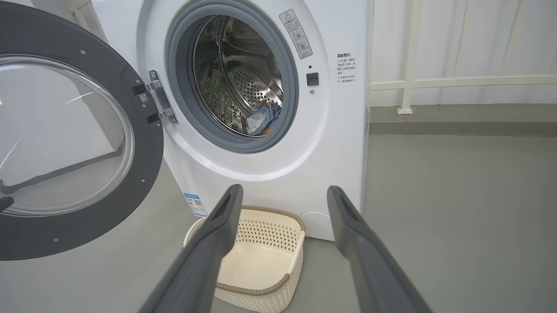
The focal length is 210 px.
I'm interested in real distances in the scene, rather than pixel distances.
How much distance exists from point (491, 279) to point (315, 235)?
0.393 metres

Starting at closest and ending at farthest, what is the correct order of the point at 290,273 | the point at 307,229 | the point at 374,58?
the point at 290,273, the point at 307,229, the point at 374,58

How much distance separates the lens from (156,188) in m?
1.043

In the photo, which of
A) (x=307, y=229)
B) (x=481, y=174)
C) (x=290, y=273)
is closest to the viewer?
(x=290, y=273)

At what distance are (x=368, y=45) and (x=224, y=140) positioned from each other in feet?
1.261

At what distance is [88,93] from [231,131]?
31.7 centimetres

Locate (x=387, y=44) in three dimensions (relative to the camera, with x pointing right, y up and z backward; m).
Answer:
(0.497, 0.518, -0.945)

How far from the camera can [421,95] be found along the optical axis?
110.7 centimetres

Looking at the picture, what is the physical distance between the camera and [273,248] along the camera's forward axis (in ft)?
1.982

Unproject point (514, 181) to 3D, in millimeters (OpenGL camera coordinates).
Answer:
(781, -76, -667)

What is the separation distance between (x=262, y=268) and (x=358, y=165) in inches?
14.98

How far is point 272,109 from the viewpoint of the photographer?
614 mm

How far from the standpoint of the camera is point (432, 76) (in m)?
0.979

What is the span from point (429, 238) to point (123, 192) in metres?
0.770

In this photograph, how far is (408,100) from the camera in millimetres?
1019

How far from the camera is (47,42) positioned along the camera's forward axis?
0.341 metres

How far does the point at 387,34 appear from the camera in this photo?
0.923 meters

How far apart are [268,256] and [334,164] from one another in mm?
337

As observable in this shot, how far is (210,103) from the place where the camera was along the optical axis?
0.628 m

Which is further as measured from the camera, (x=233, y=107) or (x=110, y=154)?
(x=233, y=107)

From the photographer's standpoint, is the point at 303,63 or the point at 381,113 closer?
the point at 303,63

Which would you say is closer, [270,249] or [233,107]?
[270,249]

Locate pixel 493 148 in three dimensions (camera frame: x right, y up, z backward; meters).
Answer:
(0.889, 0.041, -0.844)
